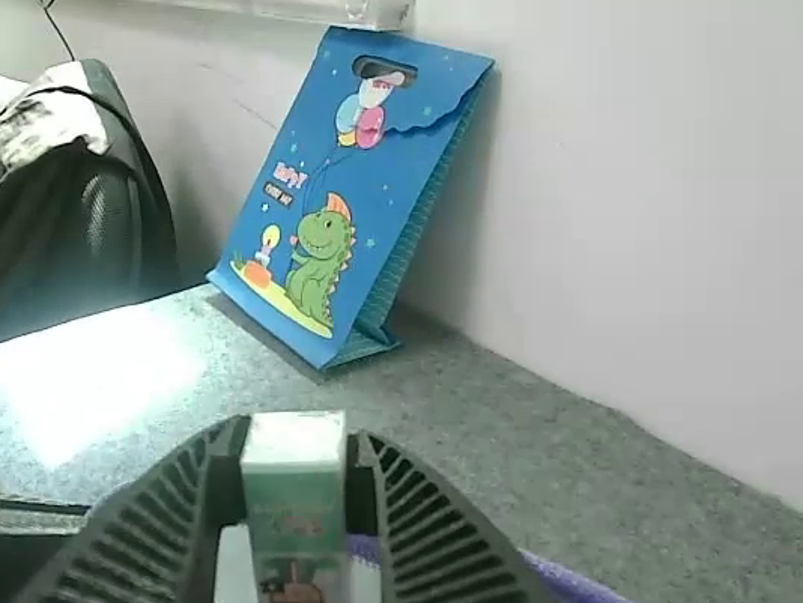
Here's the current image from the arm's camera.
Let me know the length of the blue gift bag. 10.4in.
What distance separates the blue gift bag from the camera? 21.9in.
